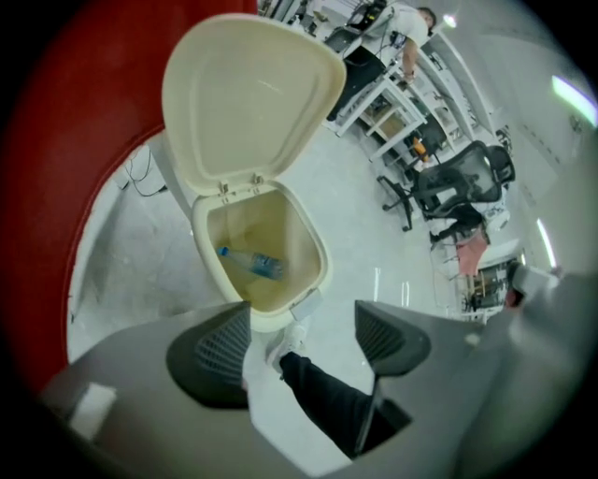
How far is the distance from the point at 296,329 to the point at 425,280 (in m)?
1.795

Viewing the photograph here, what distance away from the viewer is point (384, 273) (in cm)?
99.5

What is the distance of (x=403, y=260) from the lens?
1189 millimetres

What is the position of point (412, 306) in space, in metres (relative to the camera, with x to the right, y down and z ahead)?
(1.110, 0.724, 1.089)

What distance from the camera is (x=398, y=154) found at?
80.39 inches

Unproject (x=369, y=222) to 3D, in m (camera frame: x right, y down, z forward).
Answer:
(0.564, -0.094, 1.085)

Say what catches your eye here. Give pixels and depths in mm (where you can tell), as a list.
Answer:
- bottle [250, 263]
- bin [313, 246]: 306 mm

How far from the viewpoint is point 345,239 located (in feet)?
2.944

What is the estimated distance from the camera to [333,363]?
607 millimetres

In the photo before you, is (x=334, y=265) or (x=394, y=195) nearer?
(x=334, y=265)

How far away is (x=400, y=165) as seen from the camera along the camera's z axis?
2.153 m

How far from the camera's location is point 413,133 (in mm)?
1419

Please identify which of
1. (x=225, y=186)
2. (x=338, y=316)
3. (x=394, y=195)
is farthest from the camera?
(x=394, y=195)

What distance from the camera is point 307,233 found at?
0.305m

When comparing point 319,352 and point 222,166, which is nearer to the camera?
point 222,166

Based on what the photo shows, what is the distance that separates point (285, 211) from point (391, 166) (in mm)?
2281

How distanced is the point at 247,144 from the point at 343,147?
57.69 inches

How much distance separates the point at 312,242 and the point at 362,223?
2.817ft
